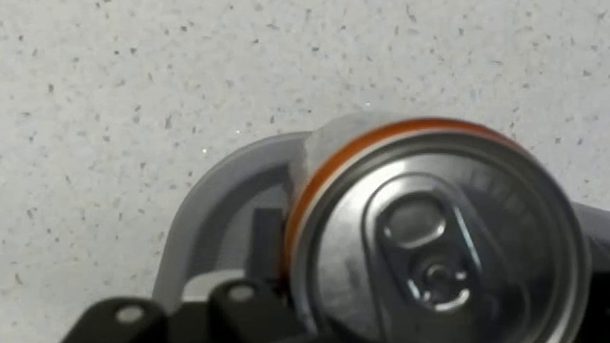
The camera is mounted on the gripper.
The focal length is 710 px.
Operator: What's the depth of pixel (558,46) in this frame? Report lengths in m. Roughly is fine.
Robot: ~0.27m
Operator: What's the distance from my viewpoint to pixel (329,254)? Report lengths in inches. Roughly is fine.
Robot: ~5in
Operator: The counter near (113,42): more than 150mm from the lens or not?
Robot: Yes
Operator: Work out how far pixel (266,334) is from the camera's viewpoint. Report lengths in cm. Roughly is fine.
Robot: ~11cm
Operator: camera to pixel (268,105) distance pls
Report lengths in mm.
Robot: ~274mm
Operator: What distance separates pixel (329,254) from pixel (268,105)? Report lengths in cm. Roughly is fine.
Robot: ~15cm
